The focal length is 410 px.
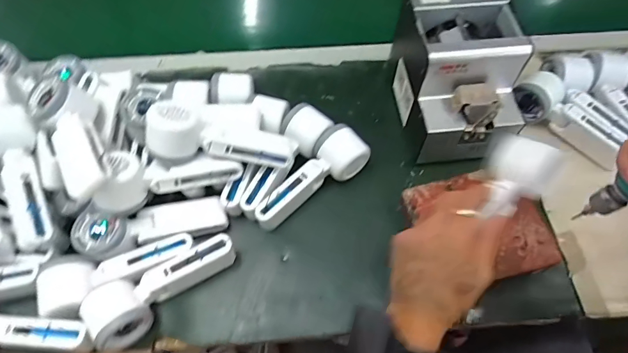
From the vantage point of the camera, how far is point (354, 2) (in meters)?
1.083

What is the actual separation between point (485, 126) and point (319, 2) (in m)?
0.735

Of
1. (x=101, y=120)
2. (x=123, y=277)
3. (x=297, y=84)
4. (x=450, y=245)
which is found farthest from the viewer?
(x=297, y=84)

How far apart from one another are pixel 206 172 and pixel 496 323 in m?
0.375

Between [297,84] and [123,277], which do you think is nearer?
[123,277]

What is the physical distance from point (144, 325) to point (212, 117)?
0.809ft

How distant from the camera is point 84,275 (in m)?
0.453

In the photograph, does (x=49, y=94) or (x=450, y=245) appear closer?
(x=450, y=245)

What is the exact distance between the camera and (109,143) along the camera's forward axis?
0.499 metres

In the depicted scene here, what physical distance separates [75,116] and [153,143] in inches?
3.51

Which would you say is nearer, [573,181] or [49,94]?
[49,94]

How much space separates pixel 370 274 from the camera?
49.7cm

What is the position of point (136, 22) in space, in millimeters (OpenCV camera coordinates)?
(-460, -400, 1064)

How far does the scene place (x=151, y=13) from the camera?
1.043m

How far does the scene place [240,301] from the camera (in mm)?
476

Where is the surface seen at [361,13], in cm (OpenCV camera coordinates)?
(13.0, -45.0, 113.2)

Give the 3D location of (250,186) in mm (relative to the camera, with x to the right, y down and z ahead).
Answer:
(-79, 12, 507)

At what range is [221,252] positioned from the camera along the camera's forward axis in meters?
0.466

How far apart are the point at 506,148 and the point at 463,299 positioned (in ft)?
0.552

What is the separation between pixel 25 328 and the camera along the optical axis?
16.62 inches

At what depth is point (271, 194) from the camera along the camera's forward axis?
501mm

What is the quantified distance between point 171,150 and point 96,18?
782mm

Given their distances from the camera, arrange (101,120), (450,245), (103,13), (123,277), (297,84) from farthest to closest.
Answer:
(103,13), (297,84), (101,120), (123,277), (450,245)
